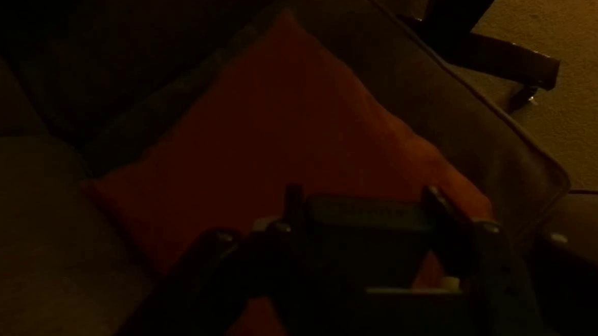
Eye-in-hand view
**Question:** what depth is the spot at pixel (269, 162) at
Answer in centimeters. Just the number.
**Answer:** 45.1

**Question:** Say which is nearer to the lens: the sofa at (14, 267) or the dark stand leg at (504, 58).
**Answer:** sofa

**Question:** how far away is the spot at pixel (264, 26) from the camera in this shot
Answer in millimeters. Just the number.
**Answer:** 648

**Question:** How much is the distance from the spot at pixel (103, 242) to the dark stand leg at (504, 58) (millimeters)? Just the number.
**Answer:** 973

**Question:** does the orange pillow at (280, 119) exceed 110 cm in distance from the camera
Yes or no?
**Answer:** No

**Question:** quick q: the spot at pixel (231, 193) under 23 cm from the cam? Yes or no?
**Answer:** No

